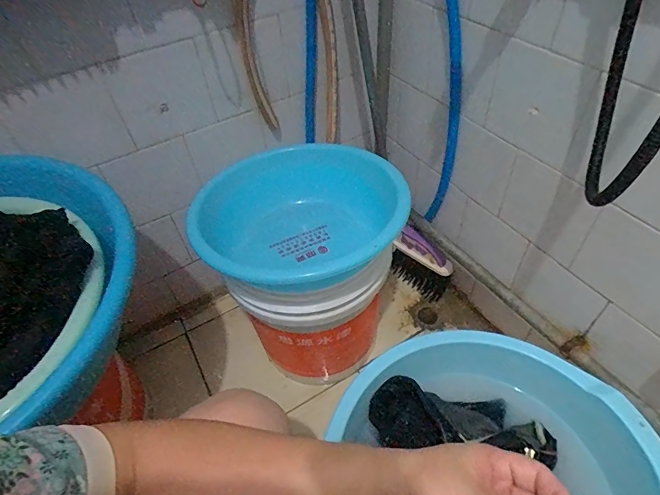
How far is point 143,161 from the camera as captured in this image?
2.412 ft

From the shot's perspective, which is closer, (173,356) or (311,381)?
(311,381)

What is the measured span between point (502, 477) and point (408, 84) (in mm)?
727

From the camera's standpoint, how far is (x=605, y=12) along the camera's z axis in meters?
0.46

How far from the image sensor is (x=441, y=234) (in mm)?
897

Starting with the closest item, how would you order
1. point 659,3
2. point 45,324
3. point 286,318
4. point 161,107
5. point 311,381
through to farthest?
point 659,3 < point 45,324 < point 286,318 < point 161,107 < point 311,381

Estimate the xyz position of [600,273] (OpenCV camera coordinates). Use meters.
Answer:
(0.407, 0.038, 0.618)

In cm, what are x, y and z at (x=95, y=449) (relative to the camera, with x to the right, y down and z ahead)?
(-17.1, 14.7, 30.0)

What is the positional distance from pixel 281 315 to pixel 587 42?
0.54m

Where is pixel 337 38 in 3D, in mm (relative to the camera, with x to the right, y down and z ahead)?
(13, -378, 744)

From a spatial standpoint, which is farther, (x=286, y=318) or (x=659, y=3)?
(x=286, y=318)

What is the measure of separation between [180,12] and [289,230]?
38.2 cm

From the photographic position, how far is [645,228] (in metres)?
0.53

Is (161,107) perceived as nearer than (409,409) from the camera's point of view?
No

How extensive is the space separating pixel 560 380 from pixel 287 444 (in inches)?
14.09

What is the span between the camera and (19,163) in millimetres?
538

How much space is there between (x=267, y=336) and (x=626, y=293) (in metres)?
0.60

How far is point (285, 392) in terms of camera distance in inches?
35.10

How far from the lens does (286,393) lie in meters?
0.89

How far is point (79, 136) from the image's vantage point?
0.67 m

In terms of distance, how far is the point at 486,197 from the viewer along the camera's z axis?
767mm

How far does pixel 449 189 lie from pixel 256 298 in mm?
456

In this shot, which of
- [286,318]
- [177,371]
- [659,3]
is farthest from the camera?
[177,371]
